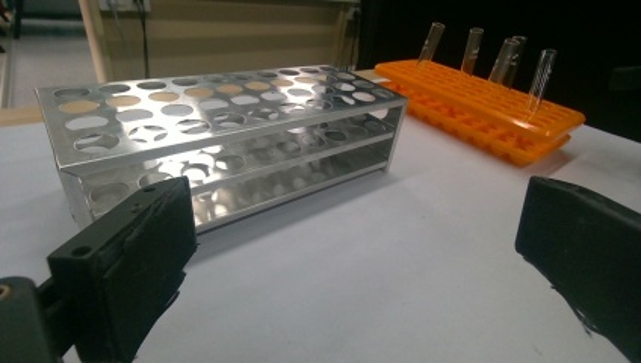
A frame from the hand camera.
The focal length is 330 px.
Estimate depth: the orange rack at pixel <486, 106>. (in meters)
0.372 meters
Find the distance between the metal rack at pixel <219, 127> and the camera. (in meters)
0.190 meters
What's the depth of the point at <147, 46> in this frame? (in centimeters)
135.0 centimeters
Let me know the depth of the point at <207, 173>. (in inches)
7.9 inches
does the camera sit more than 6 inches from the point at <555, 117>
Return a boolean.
true
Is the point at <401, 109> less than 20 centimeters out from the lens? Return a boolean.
false
